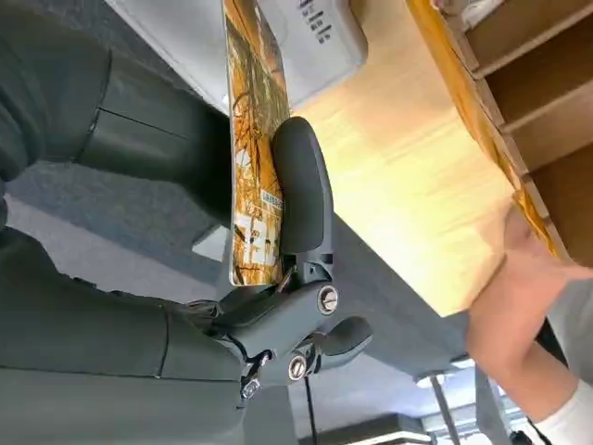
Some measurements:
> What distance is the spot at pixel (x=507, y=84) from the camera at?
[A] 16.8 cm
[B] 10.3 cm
[A]
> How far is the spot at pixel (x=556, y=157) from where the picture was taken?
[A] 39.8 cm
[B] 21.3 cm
[B]
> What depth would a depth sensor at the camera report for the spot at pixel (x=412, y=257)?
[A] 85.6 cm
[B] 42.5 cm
[B]
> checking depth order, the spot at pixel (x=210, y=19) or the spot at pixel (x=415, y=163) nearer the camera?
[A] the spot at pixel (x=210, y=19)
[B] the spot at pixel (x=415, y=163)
[A]
